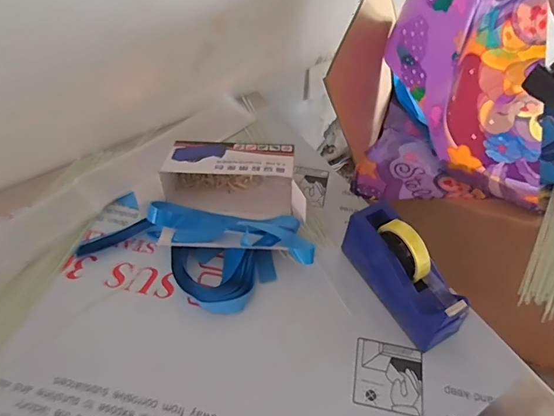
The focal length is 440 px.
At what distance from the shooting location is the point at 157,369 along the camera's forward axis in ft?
1.961

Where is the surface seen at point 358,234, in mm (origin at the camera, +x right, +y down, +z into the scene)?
(121, 40, 641)

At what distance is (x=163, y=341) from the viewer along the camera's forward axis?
0.621 meters

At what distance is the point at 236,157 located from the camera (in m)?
0.717

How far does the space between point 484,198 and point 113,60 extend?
674 mm

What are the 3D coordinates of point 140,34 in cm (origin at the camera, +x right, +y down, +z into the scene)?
(-23.3, -29.8, 75.8)

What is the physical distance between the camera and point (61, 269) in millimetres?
692

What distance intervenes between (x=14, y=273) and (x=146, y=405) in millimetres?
310

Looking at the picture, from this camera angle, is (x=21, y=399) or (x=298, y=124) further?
(x=298, y=124)

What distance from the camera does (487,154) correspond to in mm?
659

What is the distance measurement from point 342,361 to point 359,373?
0.086 feet

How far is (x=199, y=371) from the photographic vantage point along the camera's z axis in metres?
0.591

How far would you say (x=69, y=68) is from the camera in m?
0.733

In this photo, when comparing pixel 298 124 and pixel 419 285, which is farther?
pixel 298 124

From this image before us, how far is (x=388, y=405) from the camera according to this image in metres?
0.565

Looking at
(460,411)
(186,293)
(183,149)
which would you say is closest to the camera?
(460,411)

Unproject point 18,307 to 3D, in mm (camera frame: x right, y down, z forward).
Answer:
(-379, 146, 656)

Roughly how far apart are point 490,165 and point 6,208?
0.813 m

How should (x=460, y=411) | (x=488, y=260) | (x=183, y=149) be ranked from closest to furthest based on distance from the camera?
(x=460, y=411) < (x=183, y=149) < (x=488, y=260)

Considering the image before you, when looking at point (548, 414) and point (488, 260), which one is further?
point (488, 260)

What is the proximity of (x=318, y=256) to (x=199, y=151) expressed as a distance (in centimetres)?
26.4

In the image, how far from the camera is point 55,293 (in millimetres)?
668

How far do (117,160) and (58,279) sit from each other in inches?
9.64
